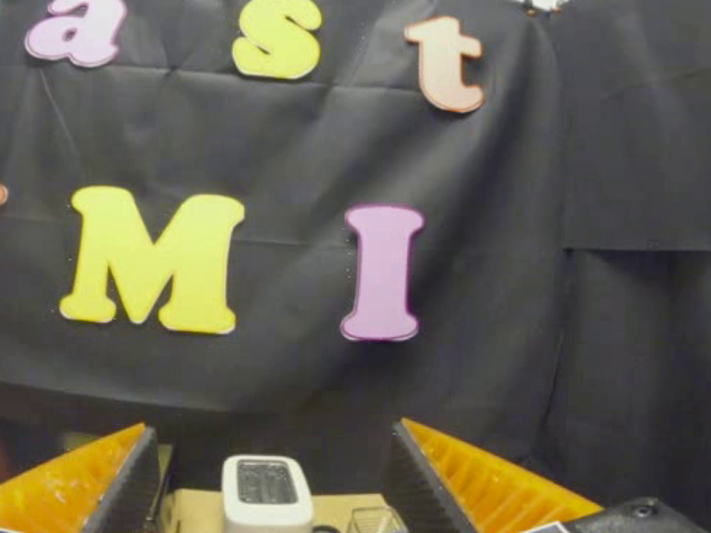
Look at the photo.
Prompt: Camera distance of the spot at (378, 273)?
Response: Along the camera's viewing axis, the spot at (378, 273) is 91.6 cm out.

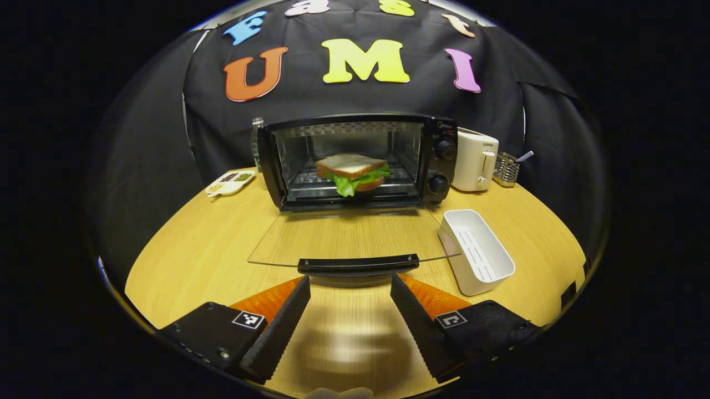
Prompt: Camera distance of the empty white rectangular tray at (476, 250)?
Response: Along the camera's viewing axis, the empty white rectangular tray at (476, 250) is 22.6 cm out.

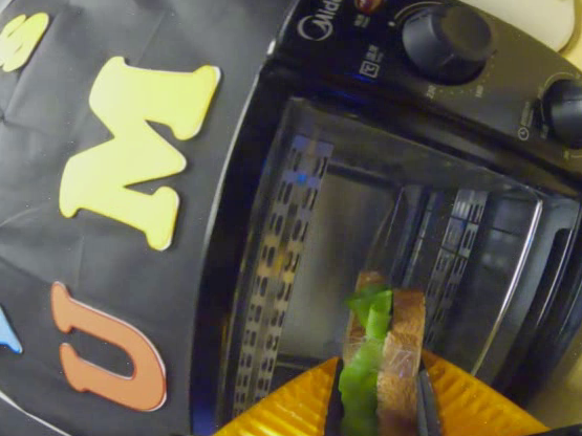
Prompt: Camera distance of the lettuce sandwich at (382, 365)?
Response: Along the camera's viewing axis, the lettuce sandwich at (382, 365) is 11.1 cm out.

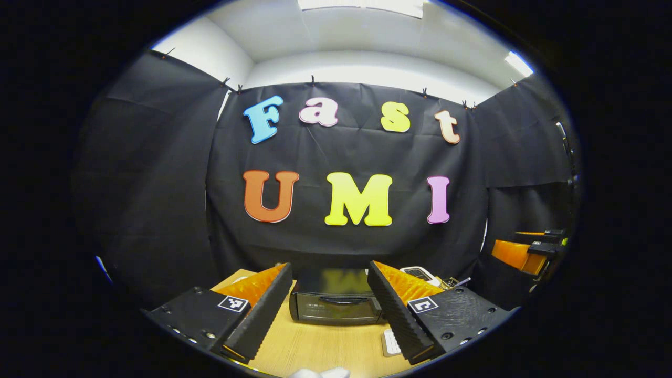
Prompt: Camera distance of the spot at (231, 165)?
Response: Along the camera's viewing axis, the spot at (231, 165) is 83.0 cm out.

